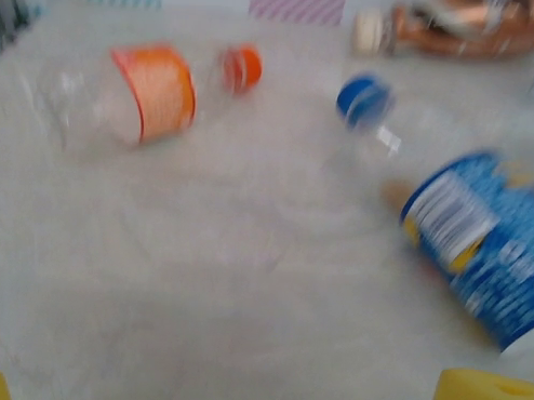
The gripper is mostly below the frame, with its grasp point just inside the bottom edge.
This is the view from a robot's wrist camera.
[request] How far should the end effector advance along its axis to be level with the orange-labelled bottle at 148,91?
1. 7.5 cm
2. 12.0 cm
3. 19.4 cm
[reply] 3.
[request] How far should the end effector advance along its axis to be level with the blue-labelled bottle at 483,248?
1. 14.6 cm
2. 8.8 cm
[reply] 2.
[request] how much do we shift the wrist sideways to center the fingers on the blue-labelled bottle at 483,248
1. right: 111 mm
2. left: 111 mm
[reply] 1.
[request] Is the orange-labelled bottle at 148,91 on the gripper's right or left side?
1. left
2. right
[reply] 1.
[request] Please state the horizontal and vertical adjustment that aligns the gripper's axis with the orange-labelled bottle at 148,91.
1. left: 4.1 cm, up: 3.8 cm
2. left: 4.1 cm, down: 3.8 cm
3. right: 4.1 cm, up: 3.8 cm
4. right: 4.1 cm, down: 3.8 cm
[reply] 1.
